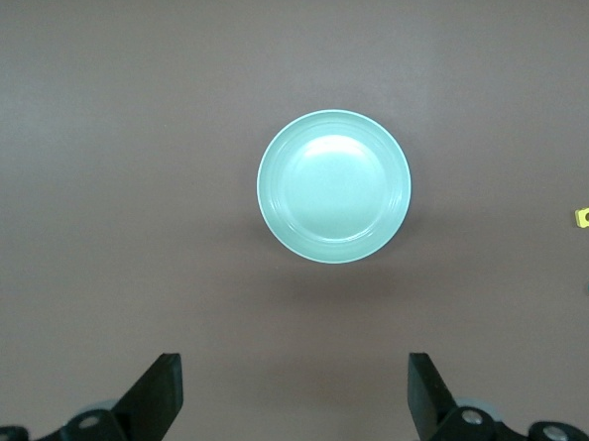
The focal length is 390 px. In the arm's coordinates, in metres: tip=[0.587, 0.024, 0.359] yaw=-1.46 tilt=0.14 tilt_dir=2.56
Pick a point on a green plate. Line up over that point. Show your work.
Green plate: pixel (334, 187)
Spot straight below the gripper: (336, 210)
Offset right in the picture ~ -0.003 m
Offset up in the picture ~ 0.030 m
Picture right, in the arm's axes = (cos(yaw), sin(yaw)) = (cos(-1.46), sin(-1.46)) = (0.111, -0.994)
Picture up, in the arm's axes = (-sin(yaw), cos(yaw)) = (0.994, 0.111)
Move = offset right * picture right + offset up * picture up = -0.003 * (0.111, -0.994) + 0.030 * (0.994, 0.111) = (0.029, 0.006) m
New position = tip + move = (0.587, 0.024) + (0.029, 0.006) = (0.616, 0.030) m
Distance to move = sqrt(0.029**2 + 0.006**2) = 0.030 m
Lined up before the move (within 0.02 m)? 0.030 >= 0.02, so no
